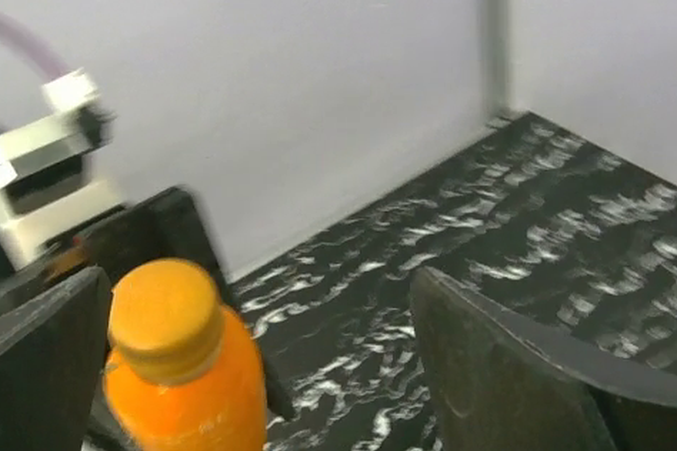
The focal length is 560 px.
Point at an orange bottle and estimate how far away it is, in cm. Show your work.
Position in the image: (184, 383)
Edges: (121, 422), (248, 333)
Span in the image = √((248 − 121)² + (422 − 333)²) = 155 px
True span ≈ 5.8 cm
Depth = focal length × true span / span in the image = 560 × 5.8 / 155 = 21.0 cm
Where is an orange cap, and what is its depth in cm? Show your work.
Position in the image: (164, 314)
Edges: (165, 259), (165, 384)
Span in the image = 384 − 259 = 125 px
True span ≈ 4.4 cm
Depth = focal length × true span / span in the image = 560 × 4.4 / 125 = 19.7 cm
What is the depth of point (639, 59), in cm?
71.6
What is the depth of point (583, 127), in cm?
87.3
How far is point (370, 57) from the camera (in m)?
0.843
